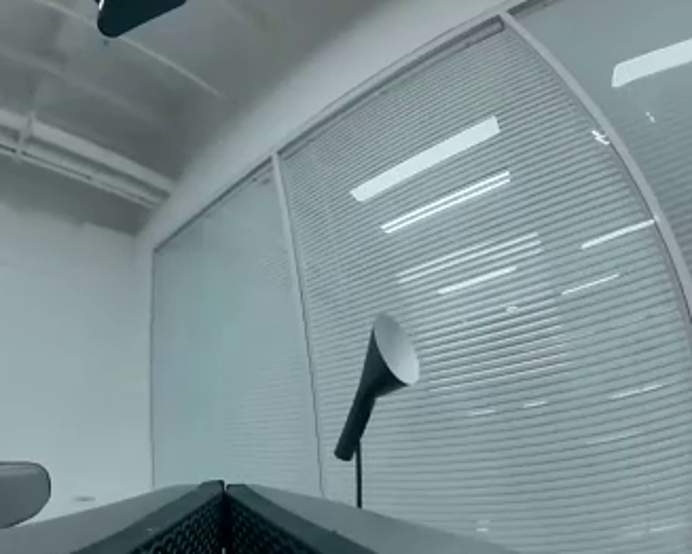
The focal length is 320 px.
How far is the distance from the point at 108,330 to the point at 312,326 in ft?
4.12

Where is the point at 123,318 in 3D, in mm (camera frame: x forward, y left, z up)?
(1564, 1289, -219)

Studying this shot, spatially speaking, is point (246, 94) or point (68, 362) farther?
point (246, 94)

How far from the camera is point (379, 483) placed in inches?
32.94

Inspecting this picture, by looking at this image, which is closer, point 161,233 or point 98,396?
point 98,396

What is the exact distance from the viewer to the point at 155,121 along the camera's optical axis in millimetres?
1847

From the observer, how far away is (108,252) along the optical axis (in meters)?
1.67

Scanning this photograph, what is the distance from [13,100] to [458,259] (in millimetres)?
2593

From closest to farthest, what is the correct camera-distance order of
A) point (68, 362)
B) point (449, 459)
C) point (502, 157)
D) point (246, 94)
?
point (449, 459) → point (502, 157) → point (68, 362) → point (246, 94)

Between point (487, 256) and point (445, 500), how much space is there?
25.02 inches

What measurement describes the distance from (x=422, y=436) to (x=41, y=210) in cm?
227.2

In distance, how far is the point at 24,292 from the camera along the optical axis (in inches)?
44.06

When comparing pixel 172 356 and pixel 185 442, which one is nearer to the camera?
pixel 185 442

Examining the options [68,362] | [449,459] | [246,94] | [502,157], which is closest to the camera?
[449,459]

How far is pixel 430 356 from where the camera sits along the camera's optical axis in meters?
0.90

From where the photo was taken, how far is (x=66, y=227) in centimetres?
148.5

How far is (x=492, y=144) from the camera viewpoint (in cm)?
97.8

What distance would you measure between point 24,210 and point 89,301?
0.74 meters

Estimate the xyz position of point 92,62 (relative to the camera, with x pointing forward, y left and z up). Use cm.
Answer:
(152.7, 151.2, 155.1)

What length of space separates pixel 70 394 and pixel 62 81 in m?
1.94

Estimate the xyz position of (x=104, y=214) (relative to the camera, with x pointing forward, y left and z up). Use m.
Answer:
(1.763, 1.581, 0.495)

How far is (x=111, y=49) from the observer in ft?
5.14

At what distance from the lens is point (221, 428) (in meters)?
1.15
